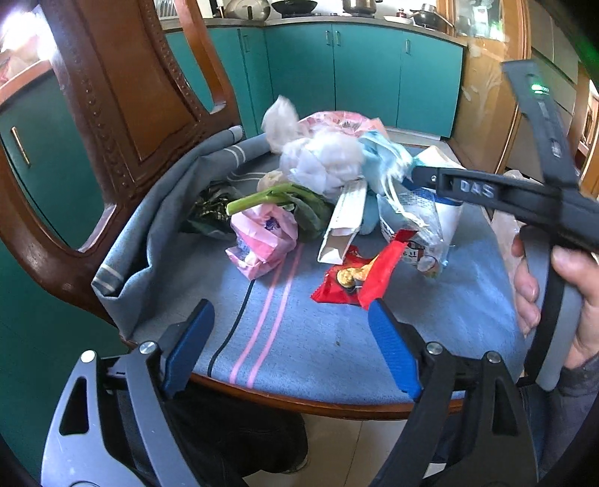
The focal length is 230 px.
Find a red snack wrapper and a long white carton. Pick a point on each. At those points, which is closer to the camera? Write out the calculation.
Red snack wrapper: at (359, 277), depth ≈ 15.0 cm
Long white carton: at (346, 221), depth ≈ 17.5 cm
Comparison: 15.0 < 17.5
Closer: red snack wrapper
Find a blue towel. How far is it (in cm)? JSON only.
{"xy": [299, 337], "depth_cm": 17.5}
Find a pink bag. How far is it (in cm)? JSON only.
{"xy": [262, 240], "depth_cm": 19.3}
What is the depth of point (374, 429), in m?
0.409
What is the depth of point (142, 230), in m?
0.179
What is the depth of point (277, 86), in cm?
130.2
